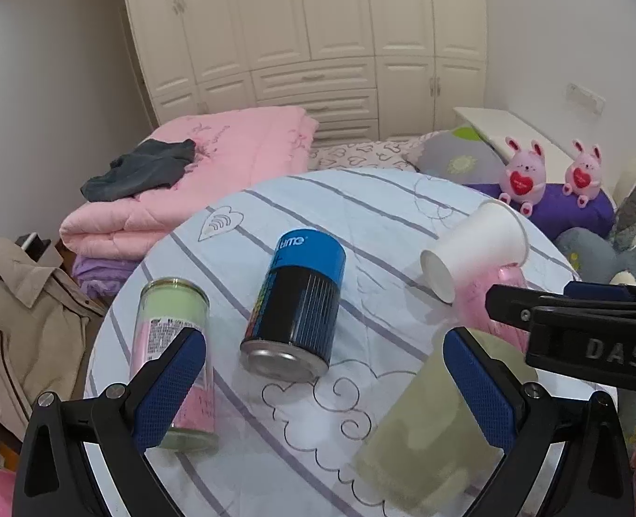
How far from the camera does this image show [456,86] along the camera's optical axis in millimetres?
1507

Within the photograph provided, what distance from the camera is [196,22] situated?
124.7cm

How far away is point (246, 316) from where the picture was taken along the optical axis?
0.26 metres

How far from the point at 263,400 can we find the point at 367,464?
10.1 centimetres

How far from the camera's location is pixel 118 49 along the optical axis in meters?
1.96

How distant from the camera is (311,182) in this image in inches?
15.90

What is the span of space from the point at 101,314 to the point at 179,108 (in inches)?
64.26

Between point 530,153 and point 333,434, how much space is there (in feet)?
2.04

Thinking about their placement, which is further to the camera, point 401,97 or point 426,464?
point 401,97

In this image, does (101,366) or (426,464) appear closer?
(426,464)

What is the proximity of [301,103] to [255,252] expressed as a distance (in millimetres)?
1699

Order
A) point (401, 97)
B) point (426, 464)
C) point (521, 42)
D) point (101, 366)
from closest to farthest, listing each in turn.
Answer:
point (426, 464), point (101, 366), point (521, 42), point (401, 97)

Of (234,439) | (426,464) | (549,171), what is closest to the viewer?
(426,464)

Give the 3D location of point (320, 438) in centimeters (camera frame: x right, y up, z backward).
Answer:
(0.1, -12.6, -17.4)

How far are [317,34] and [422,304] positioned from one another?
1.78 metres

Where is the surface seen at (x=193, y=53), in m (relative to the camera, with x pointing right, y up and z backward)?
(-0.828, 1.330, -1.406)

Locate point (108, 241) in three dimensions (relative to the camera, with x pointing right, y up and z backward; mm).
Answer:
(-733, 50, -815)

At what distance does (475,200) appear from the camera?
1.092ft

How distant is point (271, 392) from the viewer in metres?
0.20

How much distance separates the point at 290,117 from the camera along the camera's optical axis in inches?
47.95

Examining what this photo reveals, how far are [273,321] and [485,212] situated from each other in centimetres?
19.7

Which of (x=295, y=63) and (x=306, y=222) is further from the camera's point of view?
(x=295, y=63)

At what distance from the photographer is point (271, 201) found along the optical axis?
1.254ft
